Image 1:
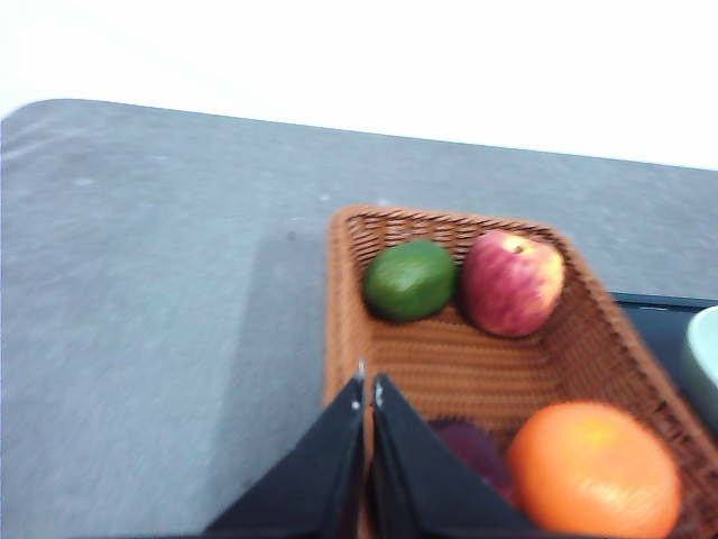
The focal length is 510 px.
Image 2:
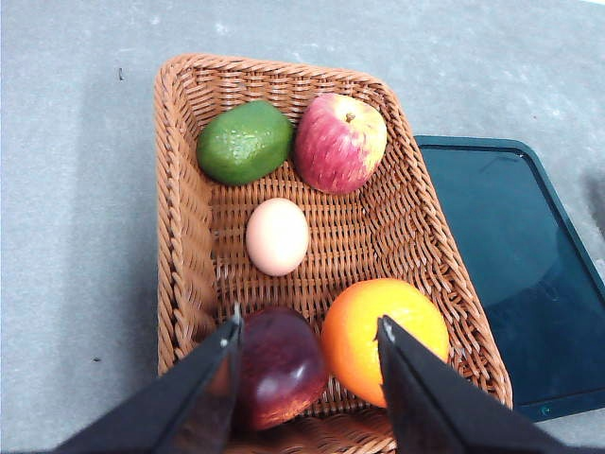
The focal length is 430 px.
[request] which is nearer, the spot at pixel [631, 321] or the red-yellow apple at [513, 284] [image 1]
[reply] red-yellow apple at [513, 284]
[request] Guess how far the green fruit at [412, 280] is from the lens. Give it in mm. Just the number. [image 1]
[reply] 352
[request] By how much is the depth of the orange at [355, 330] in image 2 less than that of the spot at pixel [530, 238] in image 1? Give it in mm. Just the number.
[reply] 176
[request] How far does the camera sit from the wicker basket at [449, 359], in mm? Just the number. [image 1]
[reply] 359
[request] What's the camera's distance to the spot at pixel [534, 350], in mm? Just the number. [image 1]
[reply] 379
